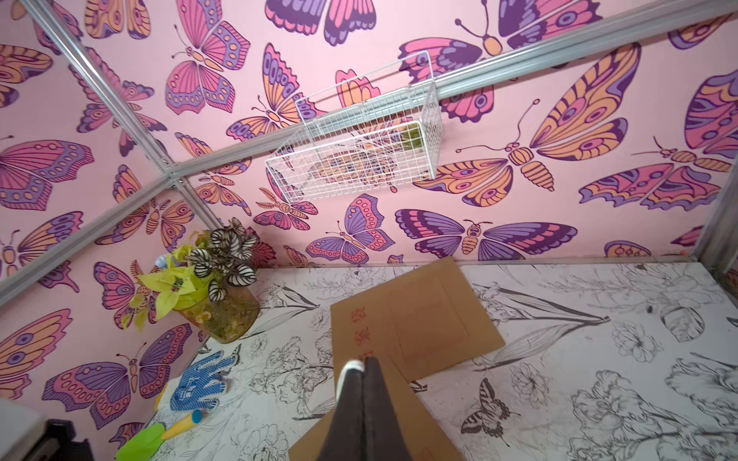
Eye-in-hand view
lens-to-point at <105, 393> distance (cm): 62
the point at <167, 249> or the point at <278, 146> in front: point at <278, 146>
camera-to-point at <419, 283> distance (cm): 64
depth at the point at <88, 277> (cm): 61
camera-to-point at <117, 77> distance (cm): 64
